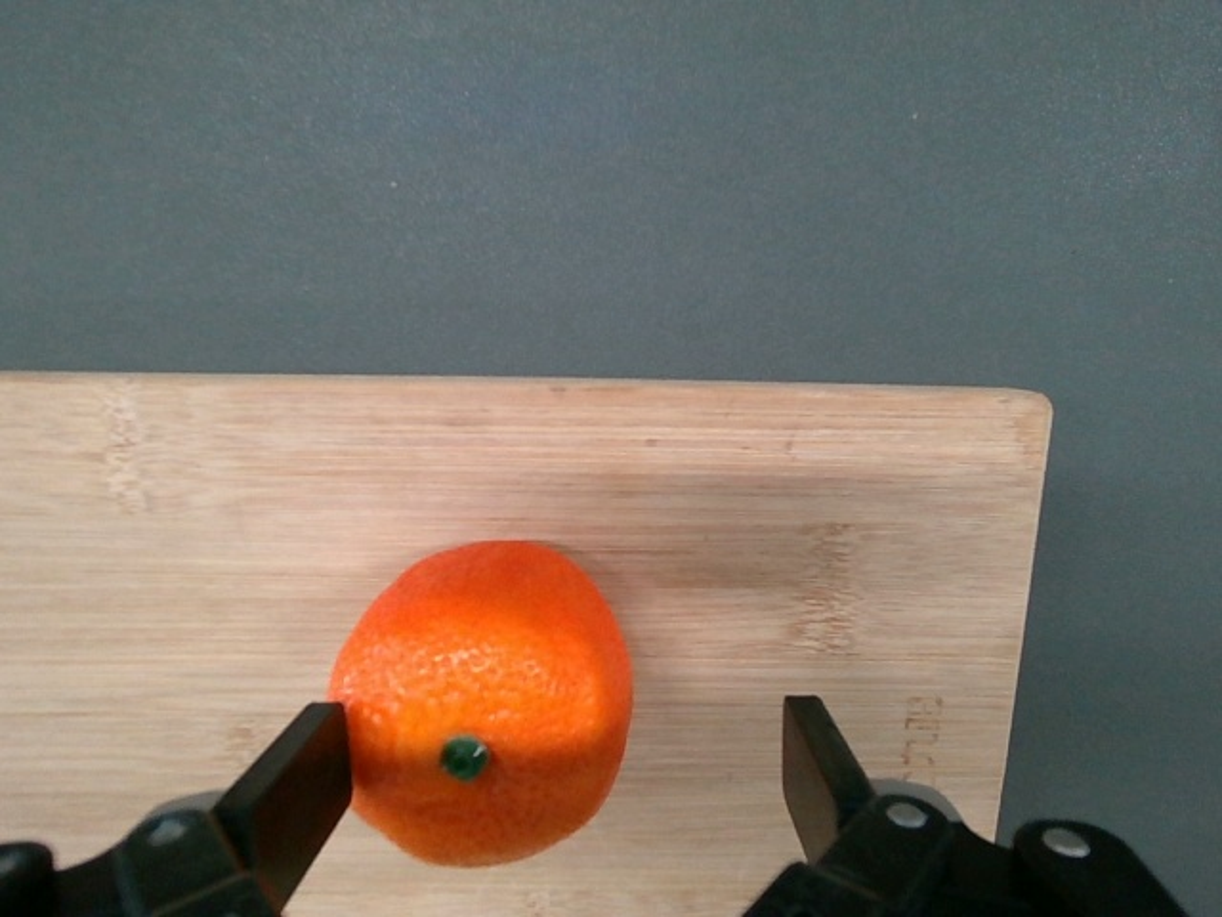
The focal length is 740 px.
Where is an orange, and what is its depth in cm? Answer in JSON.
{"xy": [482, 700], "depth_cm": 14.2}
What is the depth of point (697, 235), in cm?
19.4
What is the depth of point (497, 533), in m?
0.20
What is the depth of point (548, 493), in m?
0.20
